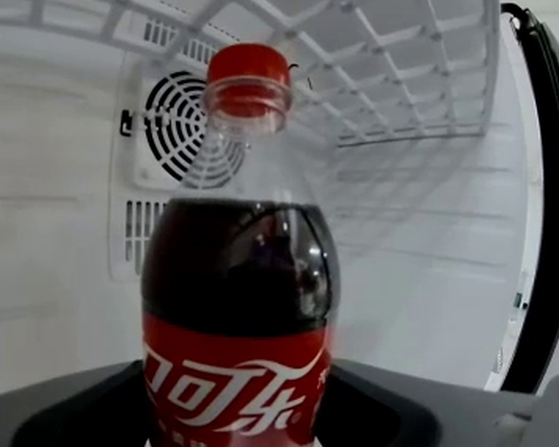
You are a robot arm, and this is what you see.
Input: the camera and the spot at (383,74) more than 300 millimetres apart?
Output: No.
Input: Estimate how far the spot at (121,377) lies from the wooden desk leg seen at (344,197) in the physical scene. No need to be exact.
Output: I can't see the wooden desk leg here.
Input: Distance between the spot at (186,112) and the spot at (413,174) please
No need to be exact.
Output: Between the spot at (186,112) and the spot at (413,174), the distance is 211 millimetres.
